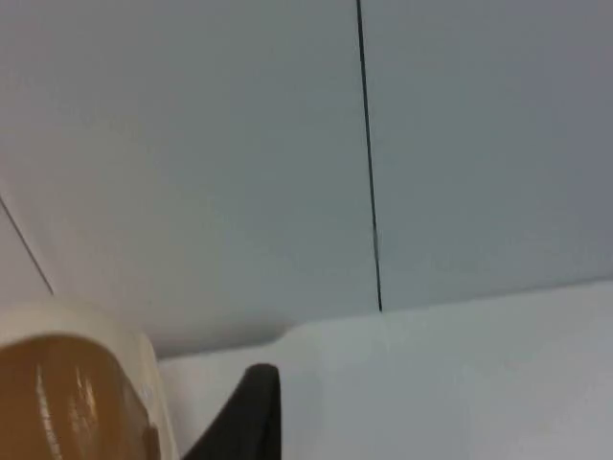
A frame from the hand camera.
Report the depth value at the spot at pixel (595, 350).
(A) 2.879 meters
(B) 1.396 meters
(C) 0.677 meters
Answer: C
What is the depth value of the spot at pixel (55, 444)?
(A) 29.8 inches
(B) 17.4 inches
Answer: B
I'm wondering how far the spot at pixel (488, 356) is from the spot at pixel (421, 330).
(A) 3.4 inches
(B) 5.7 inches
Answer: A
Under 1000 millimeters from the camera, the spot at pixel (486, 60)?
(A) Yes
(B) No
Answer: A
